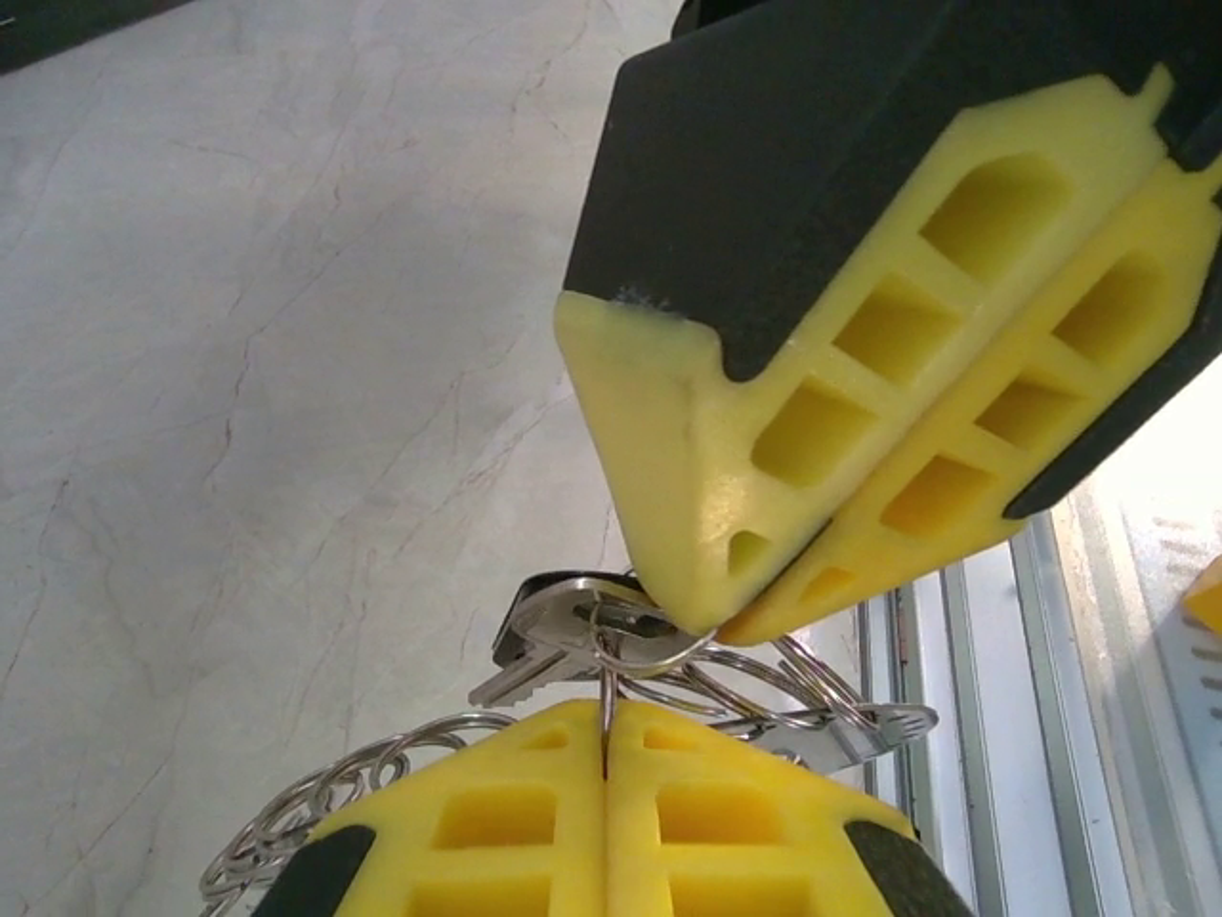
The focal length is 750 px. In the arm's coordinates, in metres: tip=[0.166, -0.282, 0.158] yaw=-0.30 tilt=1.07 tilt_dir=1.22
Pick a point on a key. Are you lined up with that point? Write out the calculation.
Key: at (550, 627)
Where the gripper would land if lowered vertically: (553, 878)
Error right in the image ≈ -0.008 m
Error up in the image ≈ 0.015 m
Image right, in the arm's axes = (cos(yaw), sin(yaw)) = (cos(-0.30), sin(-0.30)) = (0.955, -0.296)
Image up, in the arm's axes = (-sin(yaw), cos(yaw)) = (0.296, 0.955)
Move = error right × image right + error up × image up = -0.008 × (0.955, -0.296) + 0.015 × (0.296, 0.955) = (-0.003, 0.017) m
Goal = tip + move = (0.166, -0.282) + (-0.003, 0.017) = (0.163, -0.265) m
Length of the move = √((-0.003)² + 0.017²) = 0.017 m
Lined up (within 0.02 m)? 0.017 < 0.02, so yes
